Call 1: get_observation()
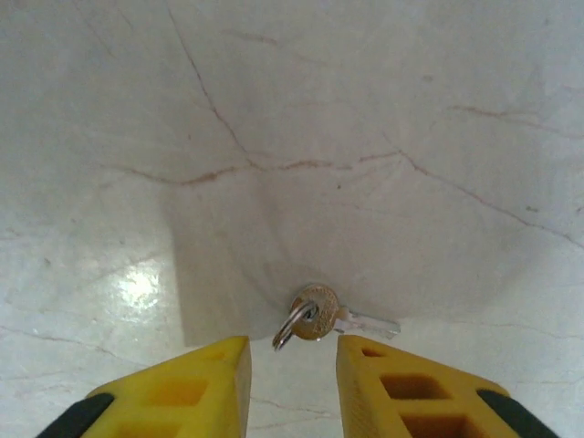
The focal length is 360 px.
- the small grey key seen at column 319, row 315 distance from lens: 3.8 inches
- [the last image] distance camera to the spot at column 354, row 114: 3.2 inches
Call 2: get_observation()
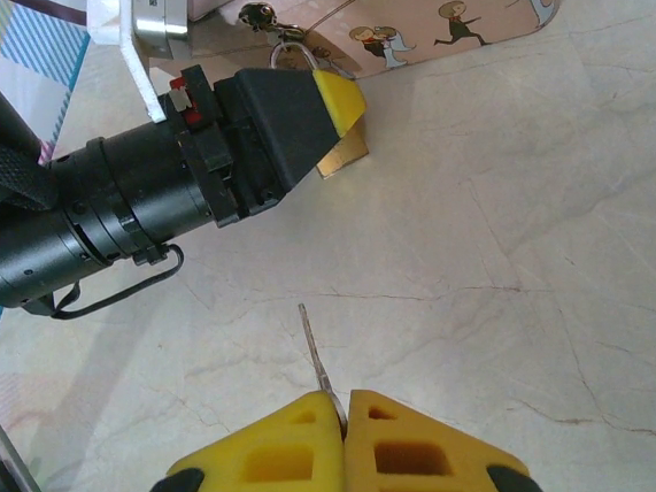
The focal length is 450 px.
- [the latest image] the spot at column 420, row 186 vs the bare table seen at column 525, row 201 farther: The spot at column 420, row 186
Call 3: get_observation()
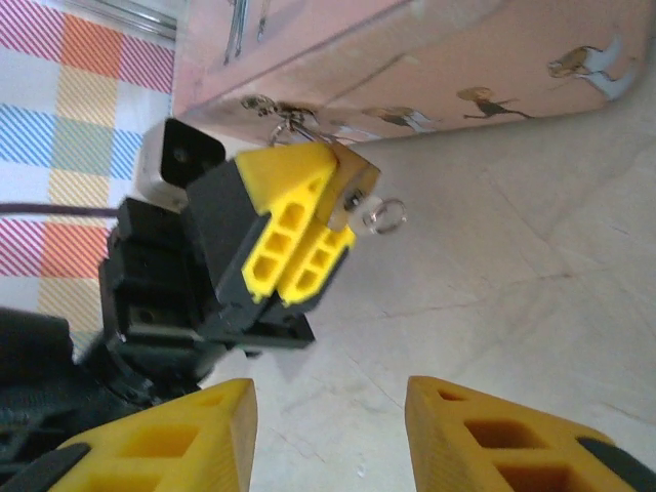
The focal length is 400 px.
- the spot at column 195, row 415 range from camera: 2.9 inches
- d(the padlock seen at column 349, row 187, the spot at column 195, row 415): 4.0 inches
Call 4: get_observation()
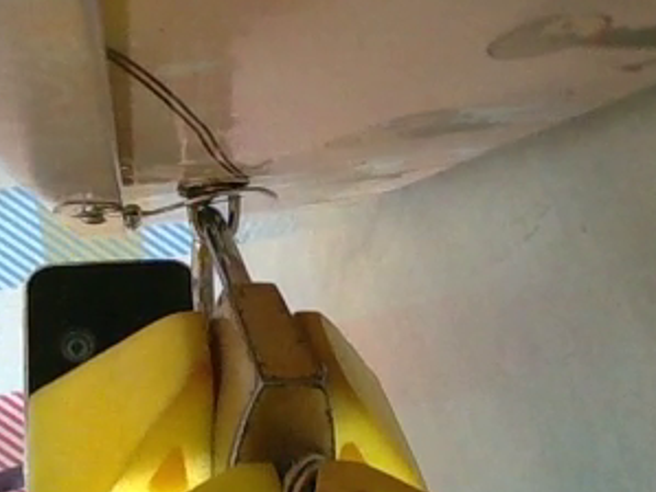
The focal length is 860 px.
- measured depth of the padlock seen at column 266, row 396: 3.8 inches
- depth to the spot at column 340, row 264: 14.7 inches
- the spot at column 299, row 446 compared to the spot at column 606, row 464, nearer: The spot at column 299, row 446
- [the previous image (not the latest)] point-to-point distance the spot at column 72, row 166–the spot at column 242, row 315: 25.7 inches
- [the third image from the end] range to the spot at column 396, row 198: 9.4 inches
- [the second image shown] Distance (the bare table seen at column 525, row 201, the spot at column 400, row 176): 2.7 inches
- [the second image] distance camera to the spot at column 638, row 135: 6.8 inches
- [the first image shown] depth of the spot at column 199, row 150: 3.2 inches
